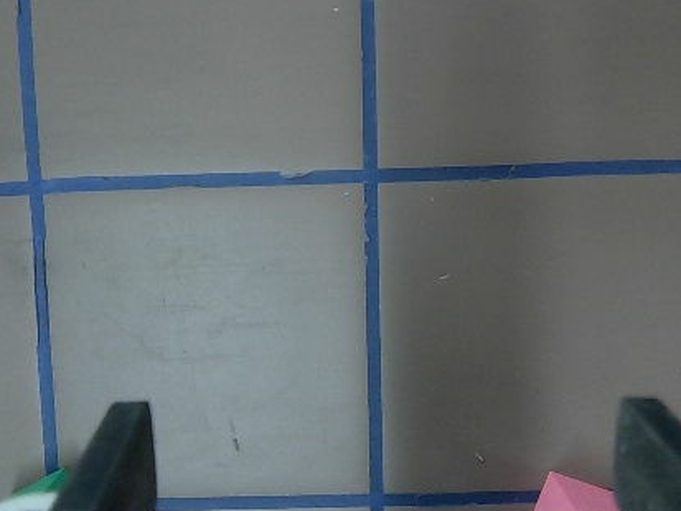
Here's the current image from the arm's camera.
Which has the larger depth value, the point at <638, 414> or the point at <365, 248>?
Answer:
the point at <365, 248>
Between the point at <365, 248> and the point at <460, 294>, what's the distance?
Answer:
7.5 centimeters
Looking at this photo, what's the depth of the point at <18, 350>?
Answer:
55.6 centimeters
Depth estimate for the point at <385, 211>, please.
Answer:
54.2 centimeters
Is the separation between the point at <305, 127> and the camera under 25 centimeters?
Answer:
no
